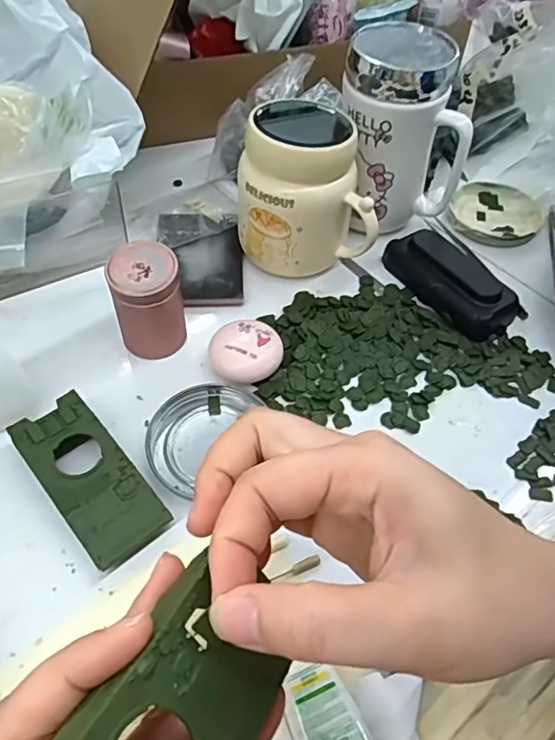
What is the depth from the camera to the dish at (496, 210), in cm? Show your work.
Edges: (448, 214), (545, 214)
Physical span parallel to the image plane ~ 8.6 cm
Span in pixels = 545 - 448 = 97 px
Focal length ~ 560 px
Depth = focal length * physical span / span in pixels = 560 * 8.6 / 97 = 49.6 cm
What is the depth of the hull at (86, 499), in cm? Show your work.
Edges: (24, 418), (123, 563)
Physical span parallel to the image plane ~ 10.1 cm
Span in pixels = sqrt((123 - 24)**2 + (563 - 418)**2) = 176 px
Depth = focal length * physical span / span in pixels = 560 * 10.1 / 176 = 32.1 cm
